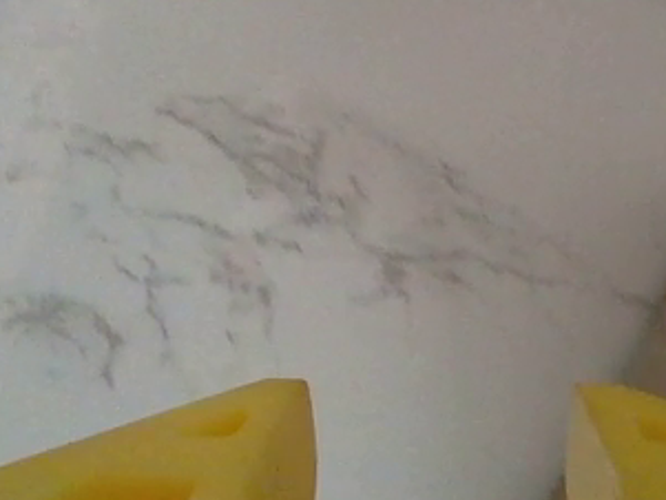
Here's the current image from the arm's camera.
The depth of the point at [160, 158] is 19.7 cm.
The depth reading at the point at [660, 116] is 21.4 cm.
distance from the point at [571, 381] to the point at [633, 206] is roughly 4.6 cm
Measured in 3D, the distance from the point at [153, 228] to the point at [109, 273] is 1.3 cm.
